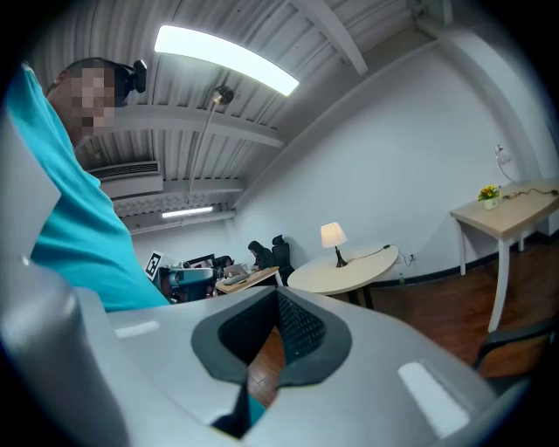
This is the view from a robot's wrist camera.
**does the surface at [392, 204] exceed 280 cm in distance from the camera**
no

**does the surface at [199, 274] exceed 11 cm in distance from the camera**
yes

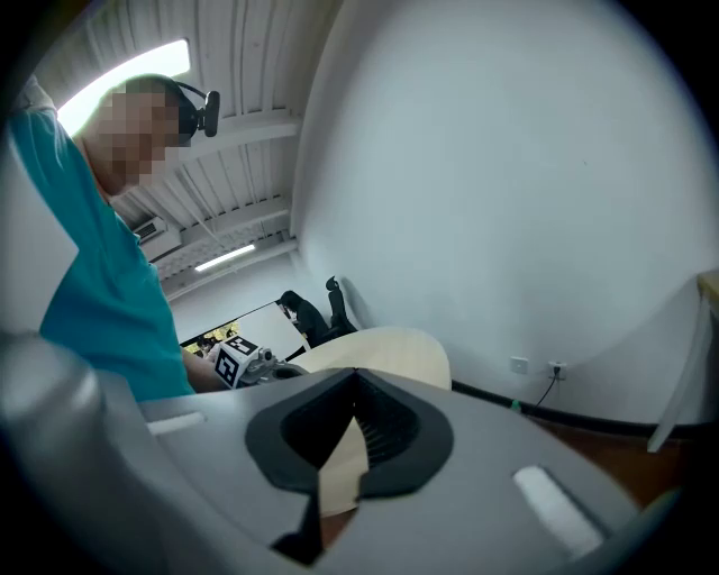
**does the surface at [243, 359] exceed 16 cm in distance from the camera**
yes

**does the surface at [244, 352] exceed 50 cm in distance from the camera**
no

